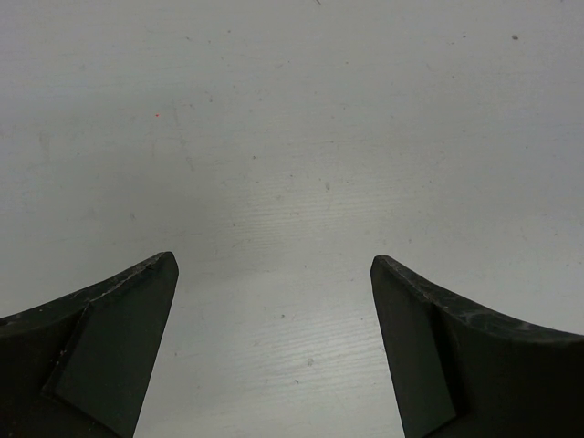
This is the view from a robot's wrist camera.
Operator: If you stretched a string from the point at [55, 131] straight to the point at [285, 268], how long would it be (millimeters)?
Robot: I get 223 millimeters.
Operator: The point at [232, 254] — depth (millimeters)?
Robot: About 302 millimeters from the camera.
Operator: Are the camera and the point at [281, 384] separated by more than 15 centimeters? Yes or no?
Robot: yes
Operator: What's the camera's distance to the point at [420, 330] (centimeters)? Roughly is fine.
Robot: It's about 10 centimeters away.
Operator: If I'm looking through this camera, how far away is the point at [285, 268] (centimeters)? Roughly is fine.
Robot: Around 31 centimeters.
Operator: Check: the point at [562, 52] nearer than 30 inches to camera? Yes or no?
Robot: yes
